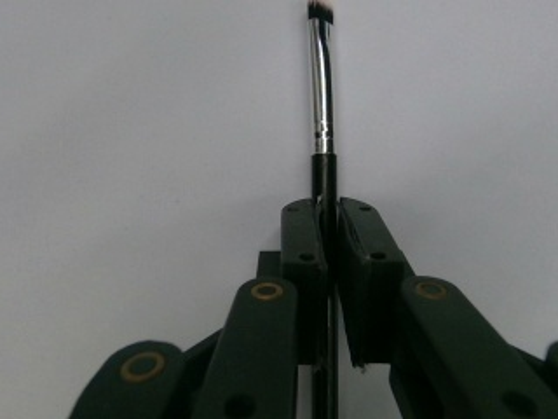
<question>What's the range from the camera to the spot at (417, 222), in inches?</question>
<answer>4.4 in.</answer>
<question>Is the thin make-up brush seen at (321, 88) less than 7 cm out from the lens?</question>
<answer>No.</answer>
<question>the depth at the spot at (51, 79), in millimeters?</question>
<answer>119 mm.</answer>
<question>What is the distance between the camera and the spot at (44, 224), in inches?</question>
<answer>4.5 in.</answer>
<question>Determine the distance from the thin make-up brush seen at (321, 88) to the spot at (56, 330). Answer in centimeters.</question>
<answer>10.7 cm.</answer>
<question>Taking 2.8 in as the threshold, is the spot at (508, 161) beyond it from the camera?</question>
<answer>Yes.</answer>
